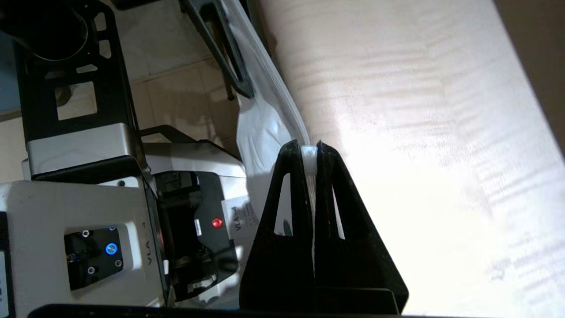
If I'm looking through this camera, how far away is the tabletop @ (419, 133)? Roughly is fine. ~10 inches
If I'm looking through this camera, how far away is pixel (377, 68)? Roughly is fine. ~10 inches
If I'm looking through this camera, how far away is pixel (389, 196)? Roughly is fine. ~10 inches
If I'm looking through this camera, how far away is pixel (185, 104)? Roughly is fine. ~42 inches
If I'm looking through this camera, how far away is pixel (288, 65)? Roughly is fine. ~11 inches
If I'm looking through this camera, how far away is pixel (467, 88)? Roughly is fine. ~10 inches
